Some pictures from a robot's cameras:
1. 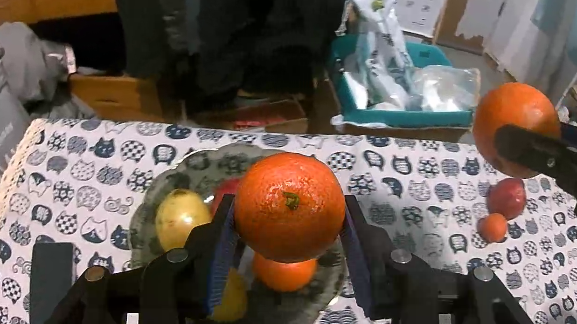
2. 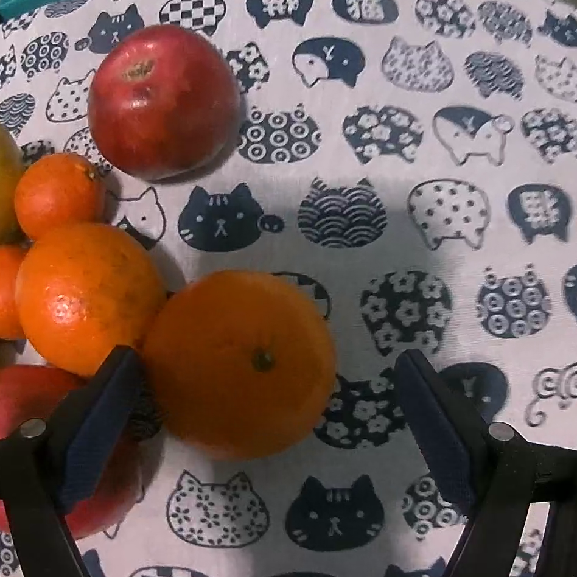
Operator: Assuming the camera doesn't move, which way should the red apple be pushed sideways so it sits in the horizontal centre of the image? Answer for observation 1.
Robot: left
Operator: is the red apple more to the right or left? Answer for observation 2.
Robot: left
